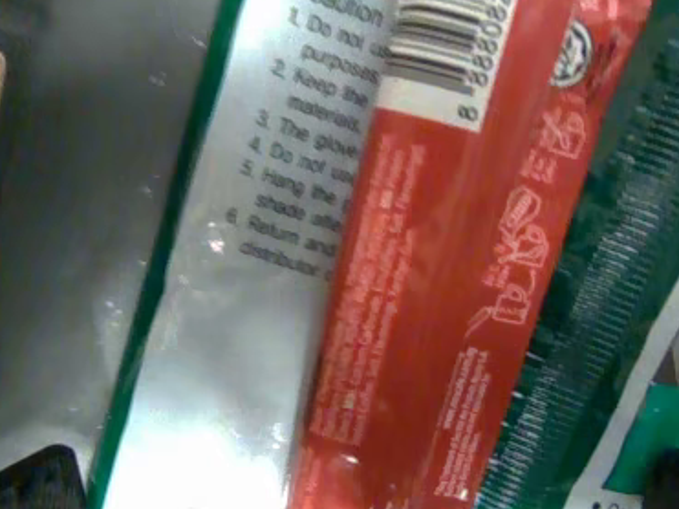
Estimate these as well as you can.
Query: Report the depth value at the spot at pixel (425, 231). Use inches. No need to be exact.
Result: 3
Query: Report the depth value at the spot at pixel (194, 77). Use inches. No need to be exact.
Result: 3
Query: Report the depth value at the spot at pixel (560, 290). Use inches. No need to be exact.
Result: 3
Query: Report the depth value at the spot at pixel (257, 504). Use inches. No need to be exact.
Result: 4
